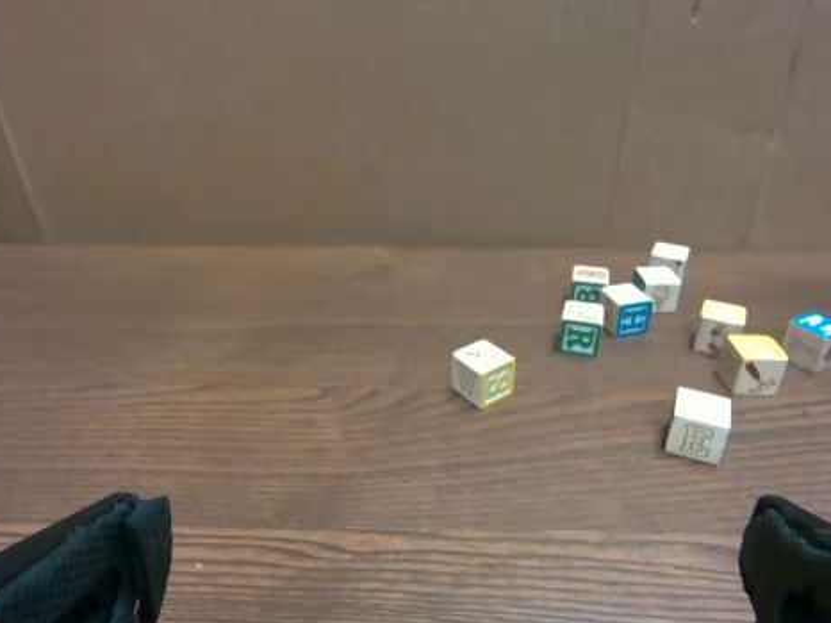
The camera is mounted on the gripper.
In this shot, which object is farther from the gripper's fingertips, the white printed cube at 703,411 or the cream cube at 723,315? cream cube
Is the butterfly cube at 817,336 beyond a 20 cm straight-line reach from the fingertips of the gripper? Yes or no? yes
